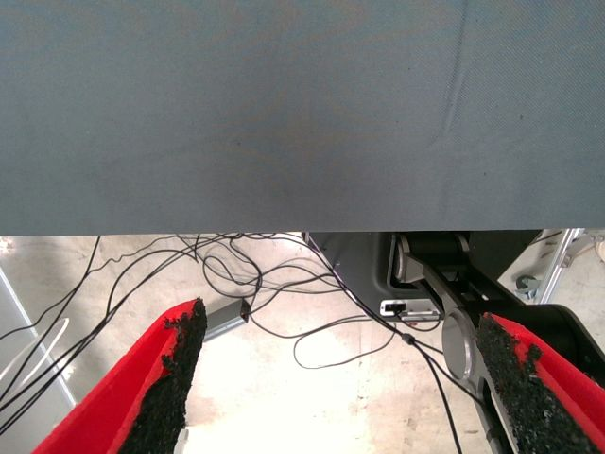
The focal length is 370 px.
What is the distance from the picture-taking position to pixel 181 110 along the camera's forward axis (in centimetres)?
21.5

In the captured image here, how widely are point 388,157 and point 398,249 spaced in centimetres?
72.3

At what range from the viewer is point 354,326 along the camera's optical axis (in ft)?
5.14

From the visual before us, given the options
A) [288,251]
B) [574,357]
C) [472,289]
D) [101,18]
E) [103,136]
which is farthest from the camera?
[288,251]

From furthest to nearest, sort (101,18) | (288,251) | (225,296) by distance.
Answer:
(225,296) → (288,251) → (101,18)

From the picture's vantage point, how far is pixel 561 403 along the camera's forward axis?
6.5 cm

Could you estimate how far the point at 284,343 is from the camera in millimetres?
1610

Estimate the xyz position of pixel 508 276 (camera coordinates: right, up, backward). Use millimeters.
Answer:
(767, -177, -1404)

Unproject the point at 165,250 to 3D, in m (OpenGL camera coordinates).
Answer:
(-0.519, -0.071, -1.334)

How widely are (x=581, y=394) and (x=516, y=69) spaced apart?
198mm

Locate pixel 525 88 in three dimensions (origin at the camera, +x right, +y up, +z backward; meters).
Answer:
(0.127, 0.083, -0.213)

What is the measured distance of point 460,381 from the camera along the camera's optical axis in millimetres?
563

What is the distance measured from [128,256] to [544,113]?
54.75 inches

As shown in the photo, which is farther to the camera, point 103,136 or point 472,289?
point 472,289

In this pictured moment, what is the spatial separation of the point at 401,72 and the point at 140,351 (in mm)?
196

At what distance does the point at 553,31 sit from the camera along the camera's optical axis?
0.20m

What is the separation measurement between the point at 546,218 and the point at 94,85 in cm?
30.5

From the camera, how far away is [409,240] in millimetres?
900

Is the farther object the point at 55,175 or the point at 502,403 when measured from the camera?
the point at 55,175

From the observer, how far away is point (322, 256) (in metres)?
0.99

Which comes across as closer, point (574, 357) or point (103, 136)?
point (103, 136)

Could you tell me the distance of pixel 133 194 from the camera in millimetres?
242

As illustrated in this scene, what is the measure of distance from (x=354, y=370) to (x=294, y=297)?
20.86 inches
